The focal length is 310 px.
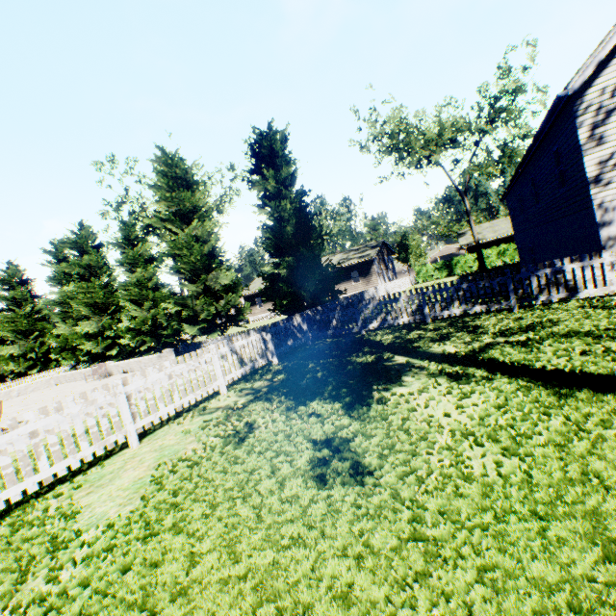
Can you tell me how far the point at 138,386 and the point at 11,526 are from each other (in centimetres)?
275

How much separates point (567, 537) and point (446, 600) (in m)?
0.97

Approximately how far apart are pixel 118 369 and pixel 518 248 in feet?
106

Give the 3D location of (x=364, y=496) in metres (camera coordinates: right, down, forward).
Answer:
(0.56, 1.89, 3.09)

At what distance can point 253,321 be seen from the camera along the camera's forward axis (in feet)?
150

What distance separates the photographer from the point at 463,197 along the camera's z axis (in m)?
29.9

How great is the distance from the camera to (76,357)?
26453 mm

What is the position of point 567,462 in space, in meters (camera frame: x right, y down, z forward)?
(2.41, 1.43, 2.86)

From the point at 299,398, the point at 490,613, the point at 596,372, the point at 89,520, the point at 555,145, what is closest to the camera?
the point at 490,613

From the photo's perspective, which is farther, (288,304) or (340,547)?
(288,304)

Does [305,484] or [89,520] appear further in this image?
[89,520]

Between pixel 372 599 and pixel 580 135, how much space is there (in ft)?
41.8

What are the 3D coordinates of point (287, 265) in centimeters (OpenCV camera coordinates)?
(-111, -229, 1647)

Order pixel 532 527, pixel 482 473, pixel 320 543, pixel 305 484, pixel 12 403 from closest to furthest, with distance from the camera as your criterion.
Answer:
pixel 532 527 < pixel 320 543 < pixel 482 473 < pixel 305 484 < pixel 12 403

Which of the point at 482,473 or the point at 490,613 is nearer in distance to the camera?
the point at 490,613

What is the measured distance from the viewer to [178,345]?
23.5 meters

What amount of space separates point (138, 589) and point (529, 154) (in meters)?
19.0

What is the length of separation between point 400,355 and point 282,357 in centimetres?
511

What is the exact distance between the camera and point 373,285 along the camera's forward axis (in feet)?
119

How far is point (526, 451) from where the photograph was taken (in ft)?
10.2

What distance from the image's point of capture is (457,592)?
6.57 feet

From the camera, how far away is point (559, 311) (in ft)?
26.9

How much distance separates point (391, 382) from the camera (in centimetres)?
626
